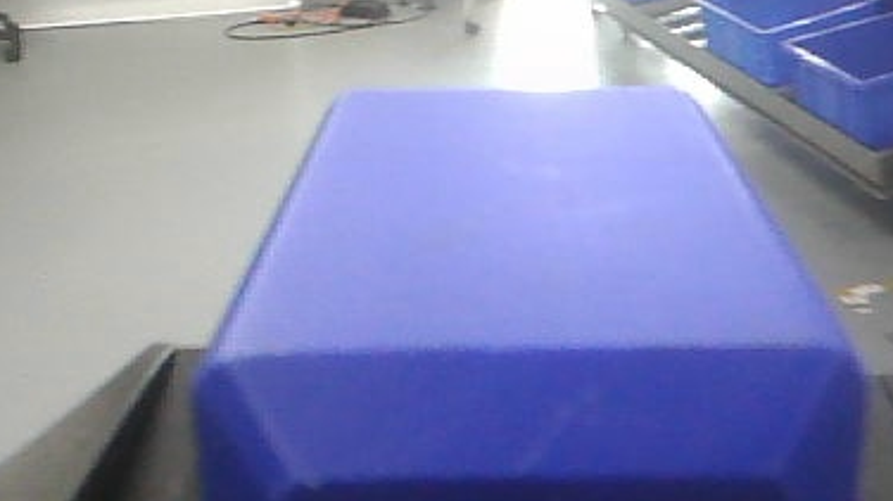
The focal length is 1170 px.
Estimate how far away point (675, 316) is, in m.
0.080
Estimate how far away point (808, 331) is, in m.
0.078
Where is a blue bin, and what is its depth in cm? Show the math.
Pixel: (530, 473)
Edges: (200, 447), (858, 447)
Apparent size = 858 - 200 = 658 px
True size: about 4.3 cm
Distance = focal length * true size / apparent size = 1170 * 4.3 / 658 = 7.6 cm
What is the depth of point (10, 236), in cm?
268.4
